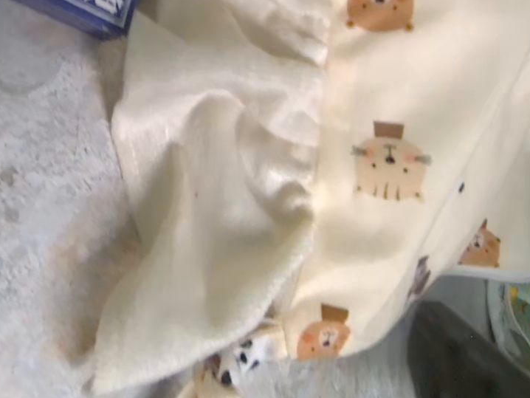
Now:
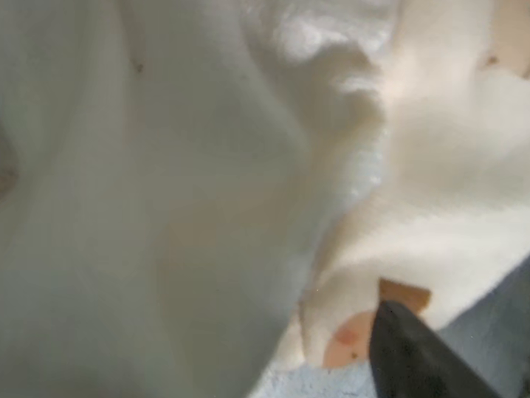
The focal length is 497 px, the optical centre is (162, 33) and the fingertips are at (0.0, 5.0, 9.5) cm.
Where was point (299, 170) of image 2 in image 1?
[274, 243]
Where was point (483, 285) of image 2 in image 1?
[374, 309]
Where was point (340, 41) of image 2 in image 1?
[290, 180]
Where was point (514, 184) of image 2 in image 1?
[379, 249]
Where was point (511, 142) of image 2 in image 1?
[374, 227]
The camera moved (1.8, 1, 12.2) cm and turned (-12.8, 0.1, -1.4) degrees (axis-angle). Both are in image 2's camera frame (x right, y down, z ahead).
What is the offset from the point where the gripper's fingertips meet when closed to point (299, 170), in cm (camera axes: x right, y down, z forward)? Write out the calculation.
Match in image 1: (274, 243)
Lens distortion: small, but non-square pixels can throw off triangulation
Depth ≈ 8.7 cm
Right of the camera = (x - centre x) · depth / focal length = (299 - 162) · 8.7 / 497 = 2.4 cm
Down from the camera = (y - centre y) · depth / focal length = (170 - 33) · 8.7 / 497 = 2.4 cm
From the fingertips = (right, down, depth) - fingertips = (2.4, 2.4, 8.7) - (0.0, 5.0, 9.5) = (2.4, -2.6, -0.8) cm
Would closing now pinch that exact spot? no
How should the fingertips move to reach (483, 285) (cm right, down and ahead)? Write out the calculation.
Match in image 1: (374, 309)
Lens distortion: small
Corrected for the turn = (374, 309) rotated by (12.8, -0.1, 1.4) degrees = (349, 182)
Parallax in x = 349 - 483 = -134 px
Pixels from centre = 349 - 162 = 187 px
Depth = (focal length · move right - pixels from centre · move ahead) / parallax = (497 · 1.8 - 187 · 12.2) / (-134) = (894.6 - 2281.4) / (-134) = -1386.8 / (-134) = 10.3 cm
Right of the camera ≈ 6.7 cm
Down from the camera ≈ 4.9 cm
From the fingertips = (right, down, depth) - fingertips = (6.7, 4.9, 10.3) - (0.0, 5.0, 9.5) = (6.7, -0.1, 0.8) cm
Would closing now pinch that exact spot? no
